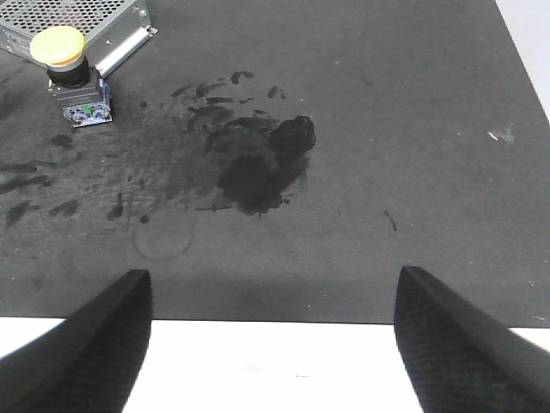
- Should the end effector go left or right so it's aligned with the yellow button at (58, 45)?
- Left for the yellow button at (58, 45).
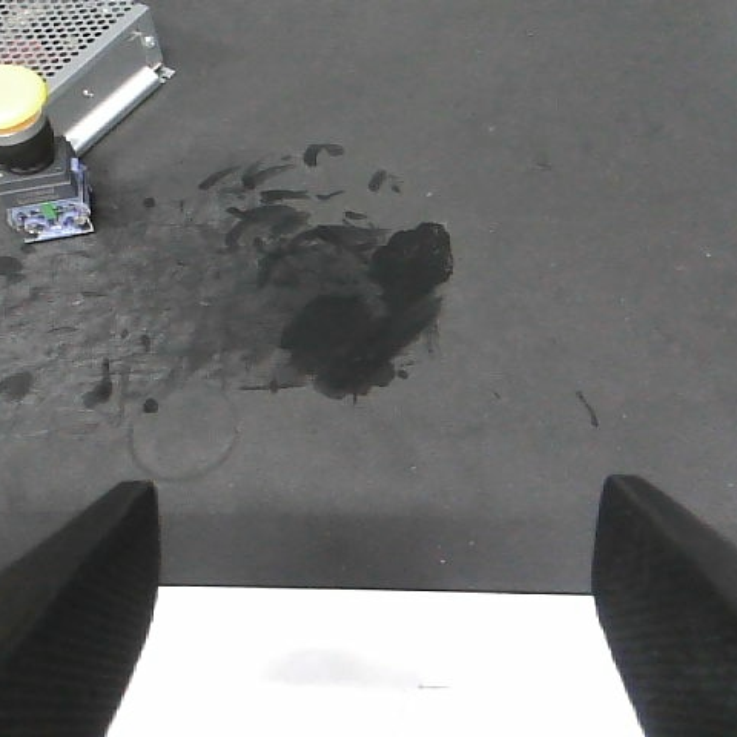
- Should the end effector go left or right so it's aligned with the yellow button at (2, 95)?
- Left for the yellow button at (2, 95).
